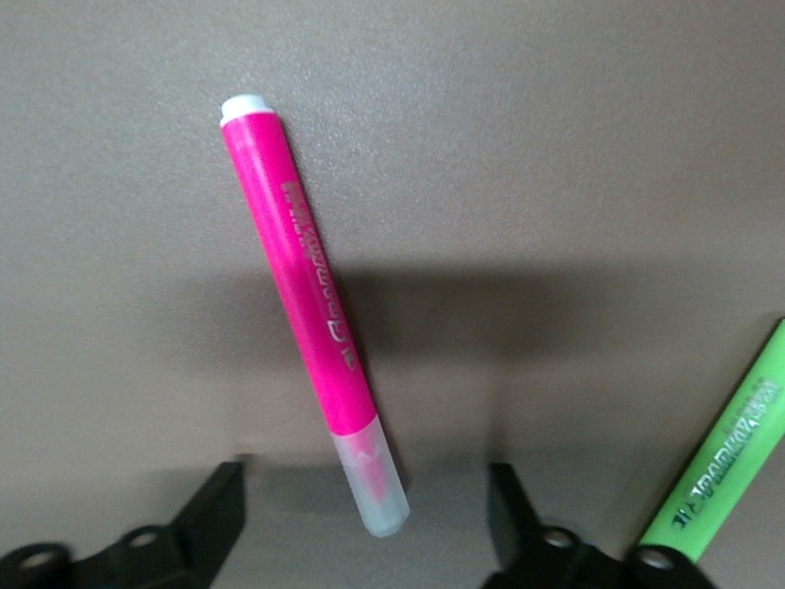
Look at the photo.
Q: What size is the pink marker along its longest edge, in centimeters?
A: 13
Q: Width of the pink marker greater than 3 centimetres?
A: No.
